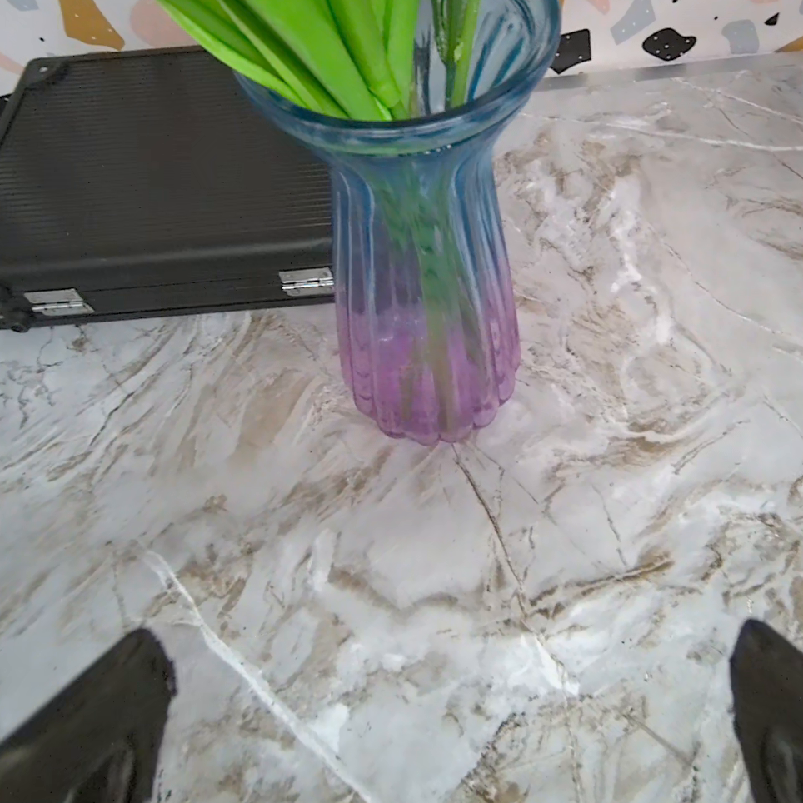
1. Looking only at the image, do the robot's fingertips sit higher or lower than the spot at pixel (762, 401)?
lower
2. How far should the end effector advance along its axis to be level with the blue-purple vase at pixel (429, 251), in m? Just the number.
0.144
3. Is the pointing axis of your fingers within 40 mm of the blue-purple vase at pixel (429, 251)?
yep
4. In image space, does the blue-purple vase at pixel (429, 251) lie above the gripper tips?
yep
